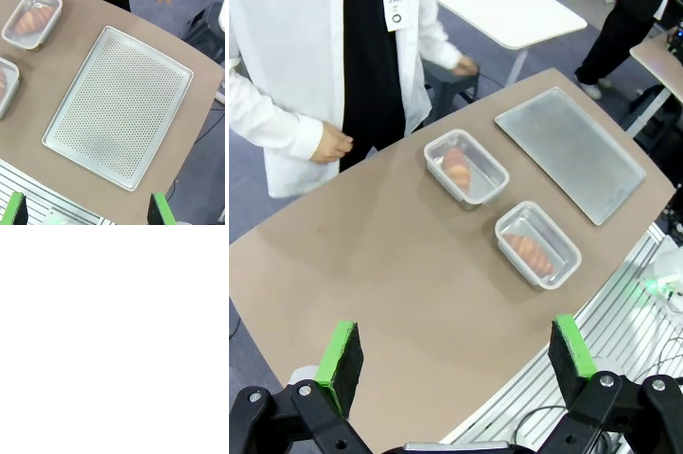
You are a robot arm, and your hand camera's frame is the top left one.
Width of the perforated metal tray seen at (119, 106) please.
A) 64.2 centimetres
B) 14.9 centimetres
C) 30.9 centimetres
C

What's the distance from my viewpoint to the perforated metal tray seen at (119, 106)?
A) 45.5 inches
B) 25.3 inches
B

